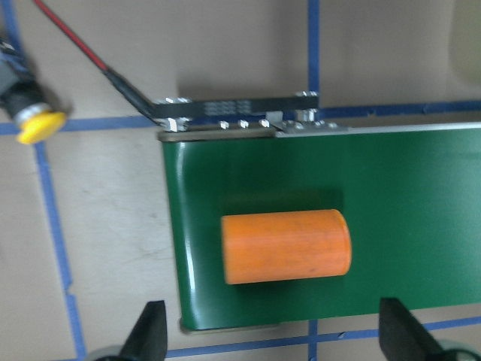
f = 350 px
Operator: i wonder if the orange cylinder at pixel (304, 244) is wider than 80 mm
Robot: No.
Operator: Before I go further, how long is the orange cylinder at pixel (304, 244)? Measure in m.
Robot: Roughly 0.084 m.
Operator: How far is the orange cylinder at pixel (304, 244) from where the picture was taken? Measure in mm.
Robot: Roughly 226 mm.
